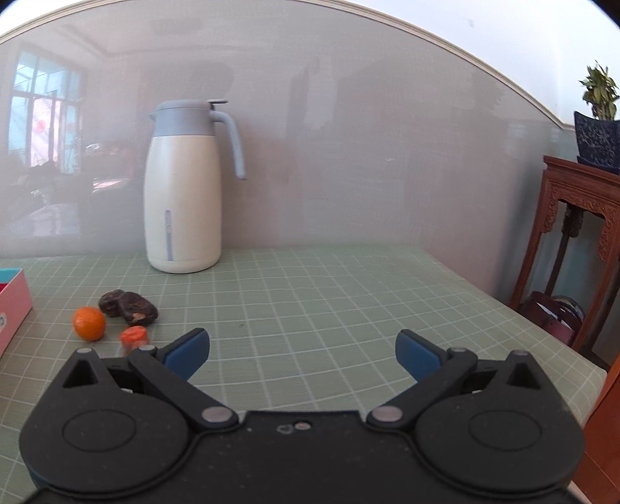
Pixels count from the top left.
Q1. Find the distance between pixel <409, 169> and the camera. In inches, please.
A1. Approximately 23.6 in

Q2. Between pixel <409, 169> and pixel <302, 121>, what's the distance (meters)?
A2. Approximately 0.267 m

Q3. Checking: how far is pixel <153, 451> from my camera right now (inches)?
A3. Approximately 1.6 in

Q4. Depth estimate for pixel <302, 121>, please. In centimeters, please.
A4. Approximately 50.0 cm

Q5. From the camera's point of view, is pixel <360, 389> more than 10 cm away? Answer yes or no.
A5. Yes

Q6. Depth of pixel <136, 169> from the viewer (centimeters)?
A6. Approximately 44.7 cm

